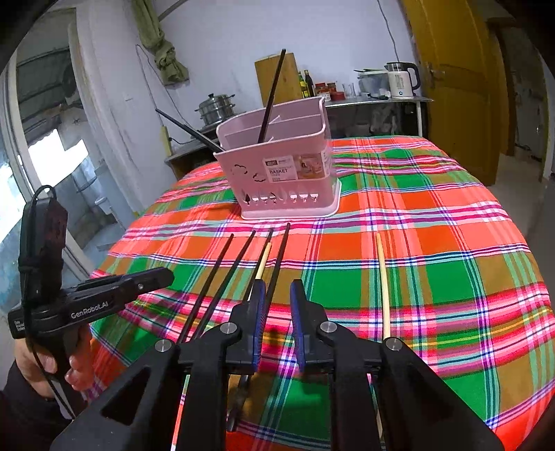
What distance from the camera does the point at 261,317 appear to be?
3.45 inches

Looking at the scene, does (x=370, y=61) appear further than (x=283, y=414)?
Yes

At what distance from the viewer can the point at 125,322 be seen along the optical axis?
0.698 feet

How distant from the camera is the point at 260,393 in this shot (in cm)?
12.6

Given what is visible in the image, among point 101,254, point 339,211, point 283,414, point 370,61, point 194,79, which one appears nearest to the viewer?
point 283,414

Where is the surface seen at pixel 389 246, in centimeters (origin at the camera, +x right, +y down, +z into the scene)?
(11.6, 1.4, 19.7)

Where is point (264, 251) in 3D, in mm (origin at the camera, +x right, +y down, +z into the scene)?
(-14, 22, 248)

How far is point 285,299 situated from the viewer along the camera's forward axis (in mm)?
190

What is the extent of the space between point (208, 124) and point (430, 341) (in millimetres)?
1593

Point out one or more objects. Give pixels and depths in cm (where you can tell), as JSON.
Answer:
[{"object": "kettle", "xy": [402, 80], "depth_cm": 82.3}, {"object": "pink utensil basket", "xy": [281, 173], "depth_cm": 25.3}, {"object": "yellow door", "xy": [461, 87]}]

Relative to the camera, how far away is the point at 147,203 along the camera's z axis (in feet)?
4.21

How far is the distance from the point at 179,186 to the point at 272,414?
0.60m

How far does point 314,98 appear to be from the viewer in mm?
250

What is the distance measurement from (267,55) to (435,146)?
59.01 inches

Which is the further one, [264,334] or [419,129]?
[419,129]

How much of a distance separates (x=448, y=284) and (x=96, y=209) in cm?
413.7

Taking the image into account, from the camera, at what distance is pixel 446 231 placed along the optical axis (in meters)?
0.18

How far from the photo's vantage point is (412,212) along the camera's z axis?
223mm
